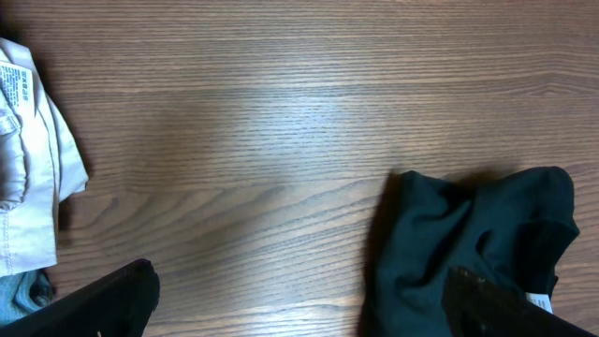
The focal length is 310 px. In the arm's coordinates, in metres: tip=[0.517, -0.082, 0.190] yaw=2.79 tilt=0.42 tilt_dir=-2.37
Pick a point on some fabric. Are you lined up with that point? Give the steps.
Fabric: at (25, 288)
Spot straight below the gripper: (260, 189)
Gap right in the image ≈ -0.182 m
Gap up in the image ≈ -0.070 m
Image right, in the arm's axes = (cos(yaw), sin(yaw)) = (cos(2.79), sin(2.79)) = (-0.939, 0.344)
Image up, in the arm's axes = (-sin(yaw), cos(yaw)) = (-0.344, -0.939)
Move = gap right × image right + gap up × image up = -0.182 × (-0.939, 0.344) + (-0.070) × (-0.344, -0.939) = (0.195, 0.003) m
New position = tip + move = (0.517, -0.082) + (0.195, 0.003) = (0.712, -0.079) m
Length of the move = √(0.195² + 0.003²) = 0.195 m
Lined up (within 0.02 m)? 0.195 ≥ 0.02, so no
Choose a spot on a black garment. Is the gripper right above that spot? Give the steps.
Black garment: at (496, 228)
Spot straight below the gripper: (260, 189)
Gap right in the image ≈ 0.217 m
Gap up in the image ≈ -0.035 m
Image right, in the arm's axes = (cos(yaw), sin(yaw)) = (cos(2.79), sin(2.79)) = (-0.939, 0.344)
Image up, in the arm's axes = (-sin(yaw), cos(yaw)) = (-0.344, -0.939)
Move = gap right × image right + gap up × image up = 0.217 × (-0.939, 0.344) + (-0.035) × (-0.344, -0.939) = (-0.192, 0.108) m
New position = tip + move = (0.517, -0.082) + (-0.192, 0.108) = (0.325, 0.026) m
Length of the move = √((-0.192)² + 0.108²) = 0.220 m
Lined up (within 0.02 m)? 0.220 ≥ 0.02, so no
